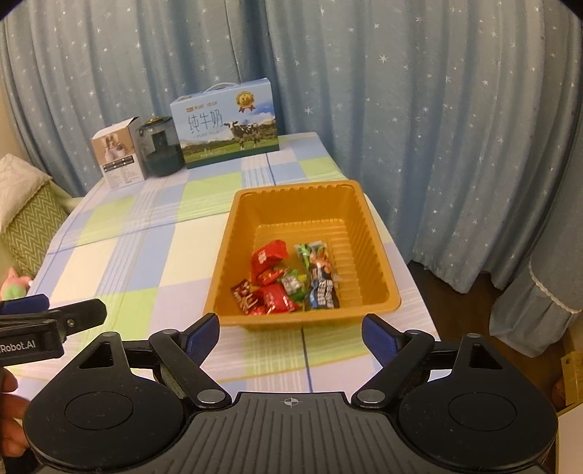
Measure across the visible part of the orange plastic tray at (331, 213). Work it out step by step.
Actual size ≈ 21.7 cm
Opposite edges: (217, 262), (382, 245)
Size in pixels = √((382 − 217)² + (262 − 245)²) = 166 px
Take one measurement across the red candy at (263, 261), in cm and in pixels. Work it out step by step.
Actual size ≈ 6.8 cm
Opposite edges: (251, 273), (284, 242)
Size in pixels = √((284 − 251)² + (273 − 242)²) = 45 px
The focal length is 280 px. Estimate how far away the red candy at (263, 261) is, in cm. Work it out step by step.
Distance = focal length × actual size ÷ size in pixels = 280 × 6.8 ÷ 45 = 42.3 cm
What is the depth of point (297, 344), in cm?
32.7
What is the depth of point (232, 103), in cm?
64.1
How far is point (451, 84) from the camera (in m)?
0.69
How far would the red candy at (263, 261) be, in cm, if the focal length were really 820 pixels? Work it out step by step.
Distance = focal length × actual size ÷ size in pixels = 820 × 6.8 ÷ 45 = 123.9 cm
